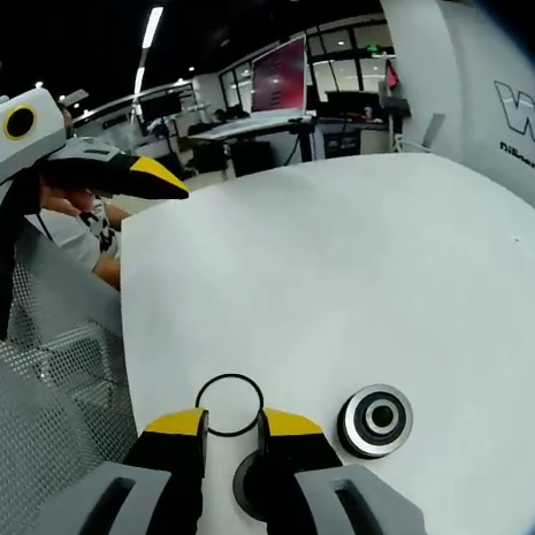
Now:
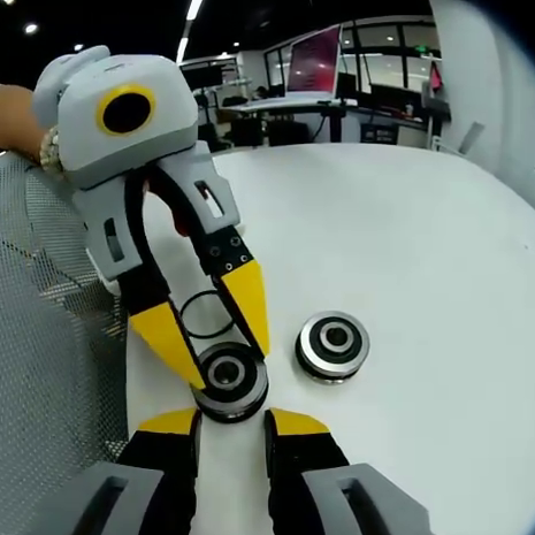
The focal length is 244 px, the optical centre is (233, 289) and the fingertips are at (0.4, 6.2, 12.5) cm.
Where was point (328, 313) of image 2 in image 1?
[367, 382]
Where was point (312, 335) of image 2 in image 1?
[355, 418]
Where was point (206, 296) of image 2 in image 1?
[226, 378]
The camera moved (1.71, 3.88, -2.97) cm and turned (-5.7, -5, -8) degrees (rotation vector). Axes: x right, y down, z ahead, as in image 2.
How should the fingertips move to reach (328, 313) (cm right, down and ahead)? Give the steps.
In image 1: (367, 382)
Lens distortion: too large to triangulate
Depth by eye ≈ 14.0 cm
Right of the camera ≈ 5.8 cm
Down from the camera ≈ 1.5 cm
From the fingertips = (right, down, depth) − fingertips = (5.8, 1.5, 14.0) − (0.4, 6.2, 12.5) = (5.4, -4.7, 1.5) cm
Between the fingers? no
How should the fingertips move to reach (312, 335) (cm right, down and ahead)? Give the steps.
In image 1: (355, 418)
Lens distortion: too large to triangulate
Depth by eye ≈ 13.2 cm
Right of the camera ≈ 4.5 cm
Down from the camera ≈ 2.6 cm
From the fingertips = (right, down, depth) − fingertips = (4.5, 2.6, 13.2) − (0.4, 6.2, 12.5) = (4.1, -3.6, 0.7) cm
Between the fingers? no
